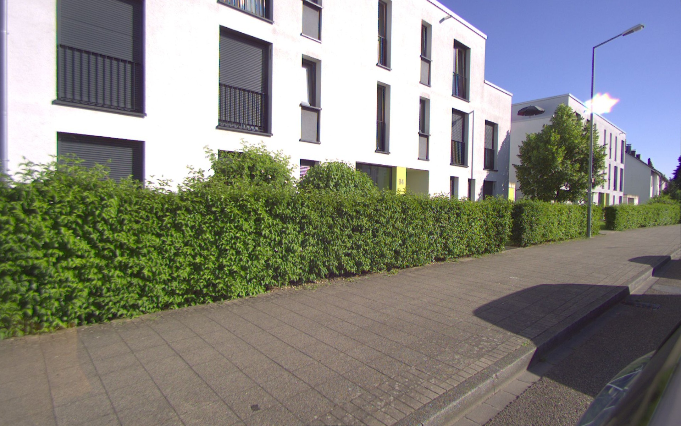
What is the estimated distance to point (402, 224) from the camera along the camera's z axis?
723cm

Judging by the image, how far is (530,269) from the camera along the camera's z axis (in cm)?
739

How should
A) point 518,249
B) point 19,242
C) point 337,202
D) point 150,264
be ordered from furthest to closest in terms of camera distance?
point 518,249
point 337,202
point 150,264
point 19,242

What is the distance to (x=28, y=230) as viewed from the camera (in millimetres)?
3492

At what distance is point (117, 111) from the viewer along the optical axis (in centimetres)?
698

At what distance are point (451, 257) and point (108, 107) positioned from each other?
8.10 m

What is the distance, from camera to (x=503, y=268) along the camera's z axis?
7.44m

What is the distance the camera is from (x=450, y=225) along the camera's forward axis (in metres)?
8.29

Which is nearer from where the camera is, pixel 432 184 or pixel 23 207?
pixel 23 207

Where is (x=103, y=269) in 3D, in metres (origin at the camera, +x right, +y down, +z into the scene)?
(-2.57, 0.64, 3.89)

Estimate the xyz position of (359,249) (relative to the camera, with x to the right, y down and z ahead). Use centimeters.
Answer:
(45, 72, 656)

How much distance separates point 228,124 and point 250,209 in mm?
4588

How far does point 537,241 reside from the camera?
13.2 meters

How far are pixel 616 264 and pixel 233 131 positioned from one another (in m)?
9.78

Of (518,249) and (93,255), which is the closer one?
(93,255)

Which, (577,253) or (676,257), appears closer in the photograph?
(577,253)

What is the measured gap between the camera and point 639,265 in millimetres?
8511

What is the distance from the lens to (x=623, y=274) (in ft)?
24.2

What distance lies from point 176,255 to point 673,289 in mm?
8701

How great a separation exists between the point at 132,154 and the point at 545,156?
17629mm

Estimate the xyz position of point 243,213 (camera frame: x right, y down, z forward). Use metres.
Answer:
(-1.28, 0.05, 4.89)

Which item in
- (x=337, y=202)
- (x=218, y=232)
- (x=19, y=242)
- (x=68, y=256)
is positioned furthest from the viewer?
(x=337, y=202)

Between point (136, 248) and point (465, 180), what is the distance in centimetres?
1431
